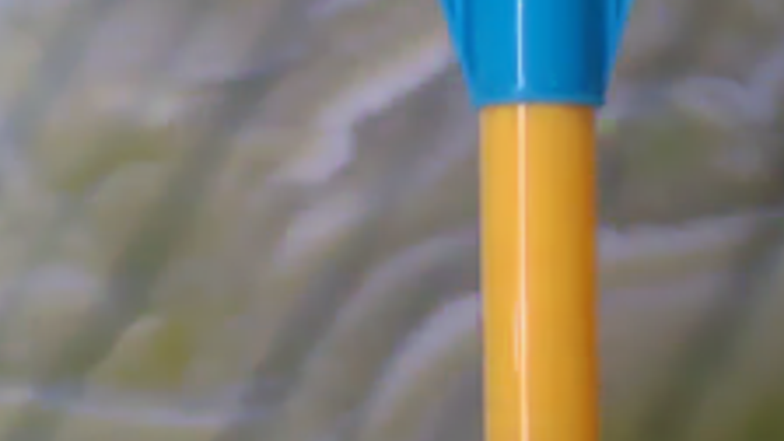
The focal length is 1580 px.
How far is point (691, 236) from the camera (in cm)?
35.9
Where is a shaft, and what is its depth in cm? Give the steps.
Location: (540, 323)
Edge pixels: (486, 366), (598, 364)
Span in pixels = √((598 − 486)² + (366 − 364)²) = 112 px
Physical span ≈ 1.1 cm
Depth = focal length × physical span / span in pixels = 1580 × 1.1 / 112 = 15.5 cm
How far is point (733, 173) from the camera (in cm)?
36.0
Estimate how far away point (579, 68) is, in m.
0.162
